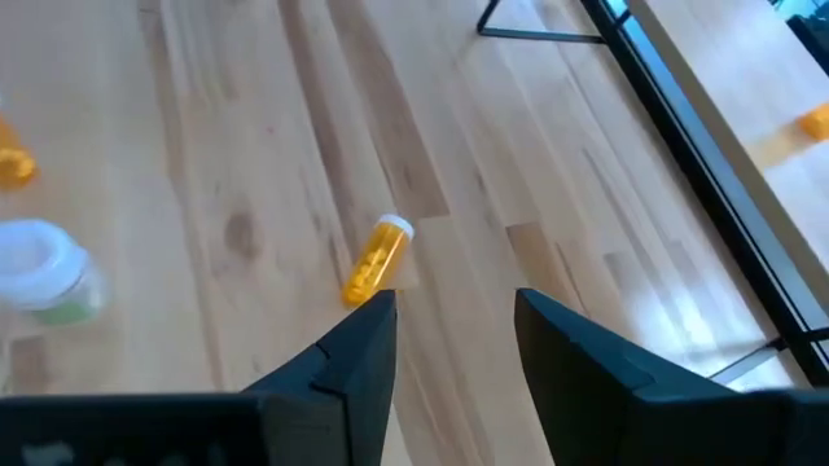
Compared with the orange bottle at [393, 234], the white cap at [44, 260] is, in distance from the camera, closer.
Moving the white cap at [44, 260] over to the orange bottle requires a horizontal shift in the frame to the right.
